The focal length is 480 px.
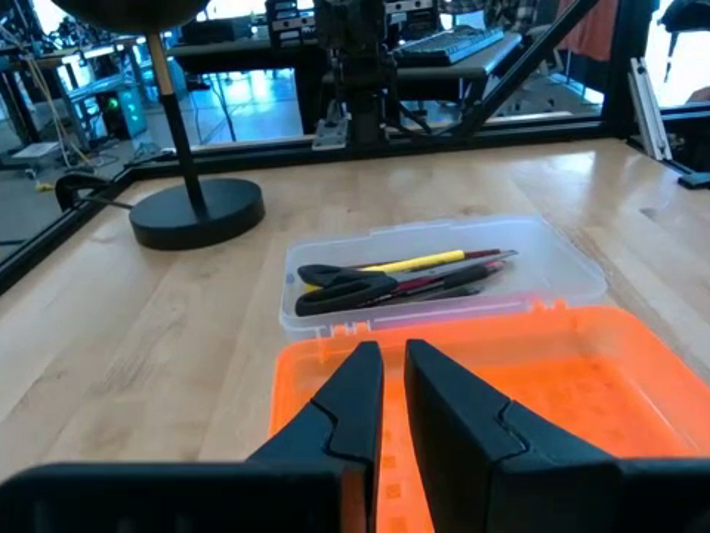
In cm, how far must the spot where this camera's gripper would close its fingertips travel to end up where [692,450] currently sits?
21.8

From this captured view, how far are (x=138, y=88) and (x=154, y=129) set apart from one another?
0.417 m

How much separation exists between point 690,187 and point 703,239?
0.129 m

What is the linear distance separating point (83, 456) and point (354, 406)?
0.277 meters

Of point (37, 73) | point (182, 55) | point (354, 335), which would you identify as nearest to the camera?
point (354, 335)

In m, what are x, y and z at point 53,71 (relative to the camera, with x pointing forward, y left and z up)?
(3.677, 2.360, 1.524)

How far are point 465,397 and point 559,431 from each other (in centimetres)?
1.5

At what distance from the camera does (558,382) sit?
0.946ft

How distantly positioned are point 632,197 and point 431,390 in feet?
1.746

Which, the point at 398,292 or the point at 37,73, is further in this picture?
the point at 37,73

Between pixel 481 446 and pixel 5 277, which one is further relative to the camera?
pixel 5 277

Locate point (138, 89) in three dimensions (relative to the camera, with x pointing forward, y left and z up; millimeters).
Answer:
(4427, 2030, 1654)

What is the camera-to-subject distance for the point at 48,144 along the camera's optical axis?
3869 mm

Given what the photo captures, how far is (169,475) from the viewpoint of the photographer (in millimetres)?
34

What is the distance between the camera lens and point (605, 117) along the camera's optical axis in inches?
27.49

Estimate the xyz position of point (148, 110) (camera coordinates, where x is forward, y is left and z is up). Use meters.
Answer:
(4.625, 2.018, 1.524)

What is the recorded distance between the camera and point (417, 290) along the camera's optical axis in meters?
0.378

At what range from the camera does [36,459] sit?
27.8cm

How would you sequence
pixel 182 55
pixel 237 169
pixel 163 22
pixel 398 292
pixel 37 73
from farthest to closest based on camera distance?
1. pixel 37 73
2. pixel 182 55
3. pixel 237 169
4. pixel 163 22
5. pixel 398 292

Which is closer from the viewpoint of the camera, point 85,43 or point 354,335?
point 354,335

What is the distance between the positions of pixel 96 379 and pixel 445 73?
89.2 cm

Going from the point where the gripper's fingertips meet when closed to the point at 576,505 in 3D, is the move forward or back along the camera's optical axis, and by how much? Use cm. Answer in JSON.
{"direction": "back", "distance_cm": 6.7}

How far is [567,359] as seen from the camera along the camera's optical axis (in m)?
0.302

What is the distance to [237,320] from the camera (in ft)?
1.265

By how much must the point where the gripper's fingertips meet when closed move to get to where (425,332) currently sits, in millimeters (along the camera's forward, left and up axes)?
(189, -36, -21)

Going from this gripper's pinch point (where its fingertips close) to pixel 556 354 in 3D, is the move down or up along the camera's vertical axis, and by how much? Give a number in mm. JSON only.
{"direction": "down", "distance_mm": 35}

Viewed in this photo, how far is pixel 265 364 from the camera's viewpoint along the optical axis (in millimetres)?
335
